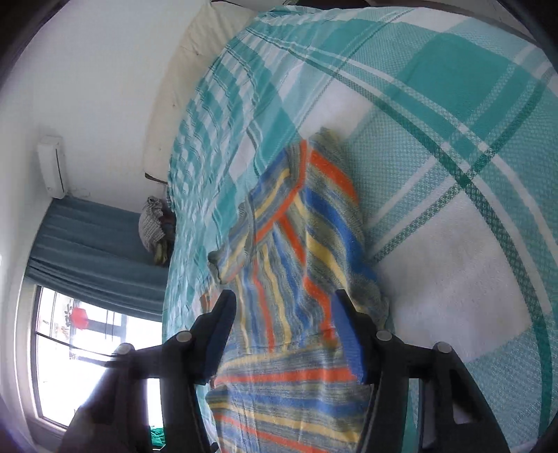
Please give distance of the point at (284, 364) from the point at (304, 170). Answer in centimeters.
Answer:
approx. 17.8cm
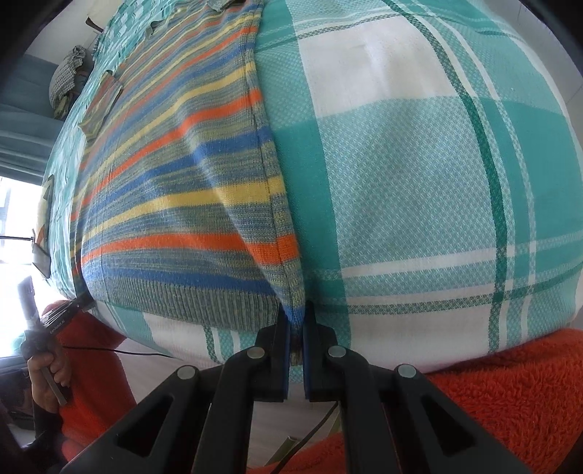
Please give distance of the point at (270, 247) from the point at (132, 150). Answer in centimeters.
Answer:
approx. 17.5cm
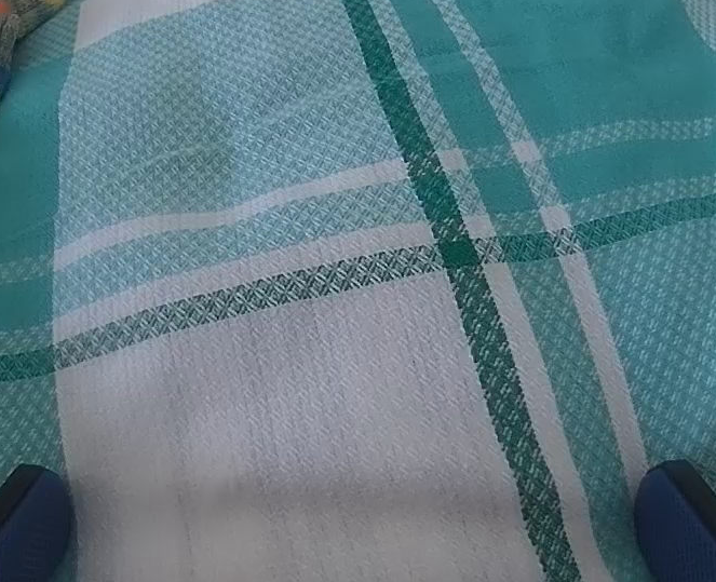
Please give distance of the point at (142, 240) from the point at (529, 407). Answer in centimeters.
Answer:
approx. 7.7cm
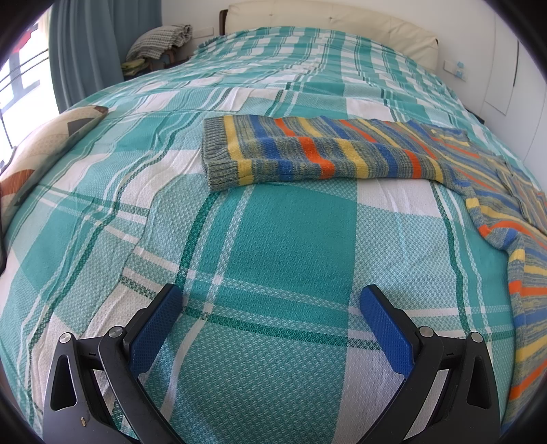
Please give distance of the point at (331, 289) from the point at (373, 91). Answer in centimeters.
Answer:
approx. 39.5cm
